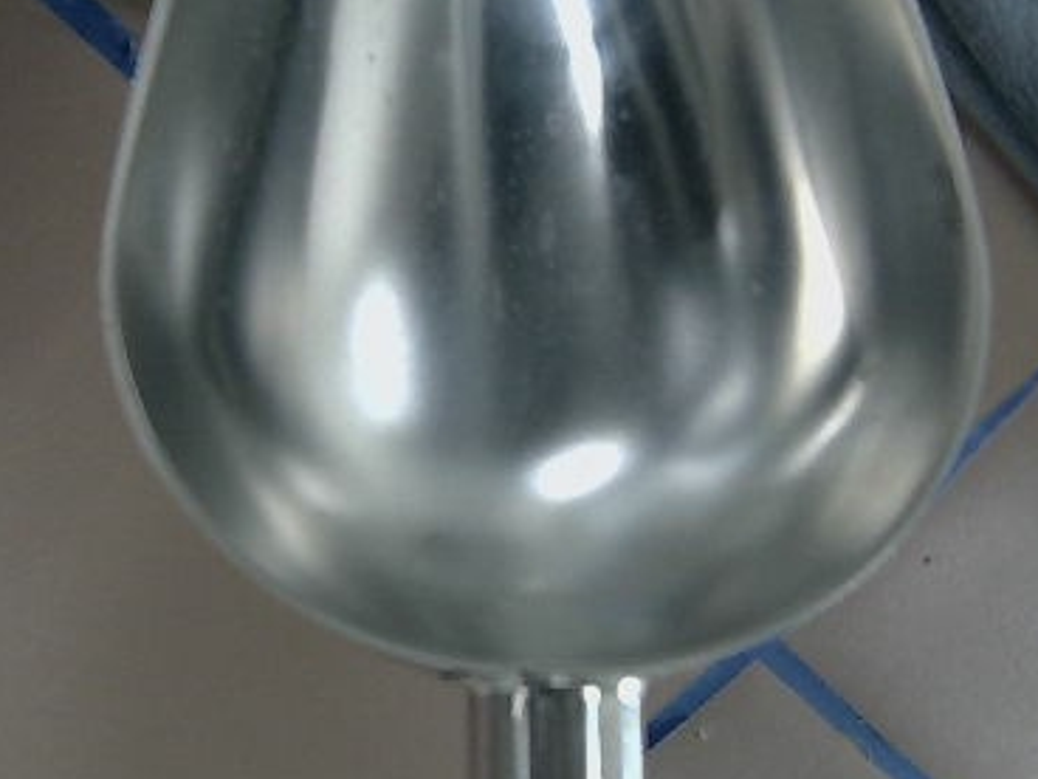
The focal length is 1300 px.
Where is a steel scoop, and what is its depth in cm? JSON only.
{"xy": [545, 306], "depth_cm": 14.9}
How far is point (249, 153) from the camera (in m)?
0.161
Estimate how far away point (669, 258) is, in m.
0.151
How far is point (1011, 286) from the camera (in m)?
0.401
